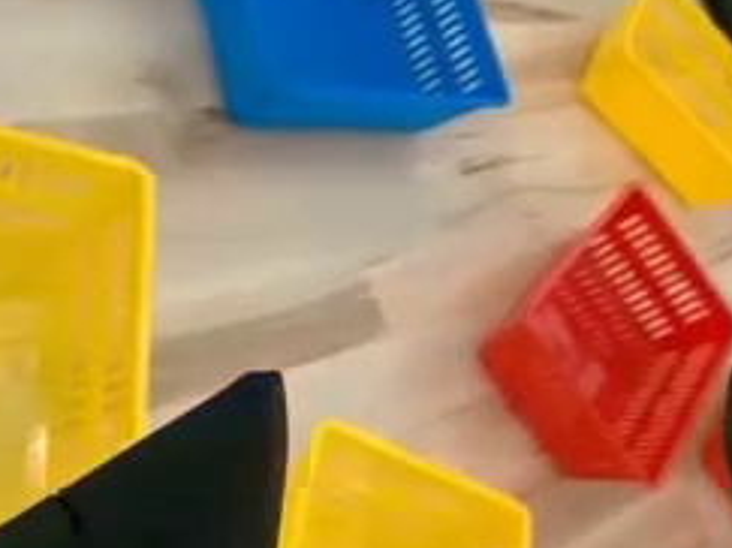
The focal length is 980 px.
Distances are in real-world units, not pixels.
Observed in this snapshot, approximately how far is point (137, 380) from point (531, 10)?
436 millimetres

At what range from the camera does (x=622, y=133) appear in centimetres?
66.9

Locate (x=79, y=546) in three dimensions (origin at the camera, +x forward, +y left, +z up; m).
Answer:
(0.068, 0.019, -0.018)

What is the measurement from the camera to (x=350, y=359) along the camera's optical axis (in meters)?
0.468

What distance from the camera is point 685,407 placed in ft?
1.731

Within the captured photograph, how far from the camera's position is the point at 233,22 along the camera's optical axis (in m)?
0.453

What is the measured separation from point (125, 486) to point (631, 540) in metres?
0.508

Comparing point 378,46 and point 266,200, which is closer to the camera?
point 266,200

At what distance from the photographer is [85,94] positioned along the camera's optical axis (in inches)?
17.09

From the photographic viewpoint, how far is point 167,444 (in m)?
0.086

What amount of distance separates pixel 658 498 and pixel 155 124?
352mm

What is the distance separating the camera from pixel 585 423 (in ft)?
1.585

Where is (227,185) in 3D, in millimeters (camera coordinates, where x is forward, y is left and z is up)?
(463, 65, 42)

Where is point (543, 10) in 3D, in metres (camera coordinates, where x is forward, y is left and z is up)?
(0.675, -0.125, 0.185)

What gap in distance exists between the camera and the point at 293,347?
452 millimetres

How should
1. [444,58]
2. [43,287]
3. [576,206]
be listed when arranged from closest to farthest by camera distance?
[43,287] → [444,58] → [576,206]

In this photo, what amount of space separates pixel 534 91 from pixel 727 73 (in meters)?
0.175

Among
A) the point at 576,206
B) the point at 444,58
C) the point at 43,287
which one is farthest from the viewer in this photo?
the point at 576,206

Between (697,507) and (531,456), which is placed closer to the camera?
(531,456)

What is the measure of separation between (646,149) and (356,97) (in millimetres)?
293

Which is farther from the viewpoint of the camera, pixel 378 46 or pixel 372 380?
pixel 378 46

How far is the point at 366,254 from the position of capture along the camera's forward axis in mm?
497

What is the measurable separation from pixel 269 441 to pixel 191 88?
394 mm
